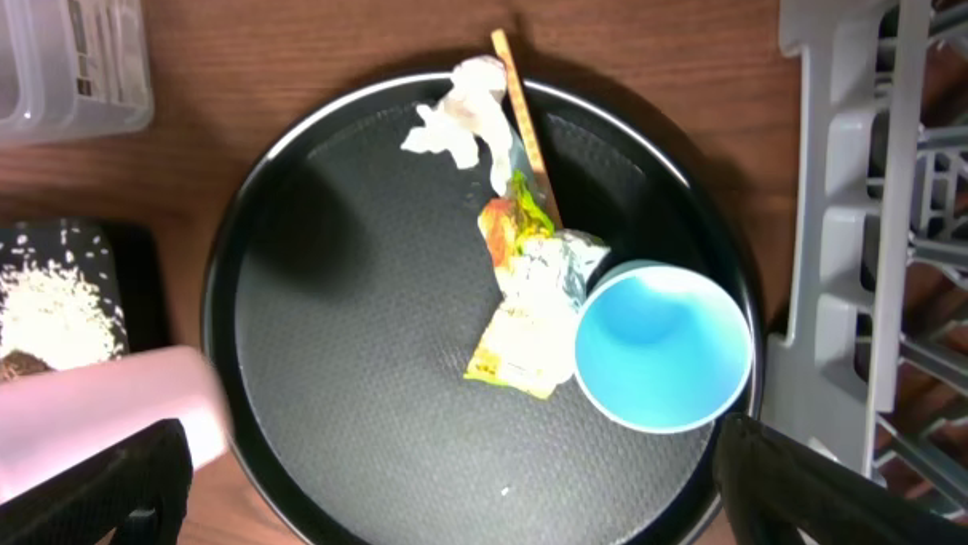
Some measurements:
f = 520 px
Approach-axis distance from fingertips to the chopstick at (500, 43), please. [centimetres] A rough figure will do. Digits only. 23
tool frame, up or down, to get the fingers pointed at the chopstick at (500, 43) up
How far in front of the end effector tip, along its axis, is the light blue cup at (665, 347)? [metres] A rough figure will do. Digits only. 0.18
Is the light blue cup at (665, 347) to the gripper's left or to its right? right
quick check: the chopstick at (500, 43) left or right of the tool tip right
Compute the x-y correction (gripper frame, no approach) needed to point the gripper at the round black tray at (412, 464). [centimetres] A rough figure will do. left: 3, down: 20
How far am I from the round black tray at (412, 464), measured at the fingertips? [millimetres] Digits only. 290
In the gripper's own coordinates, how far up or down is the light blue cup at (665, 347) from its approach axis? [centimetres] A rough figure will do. down: 9
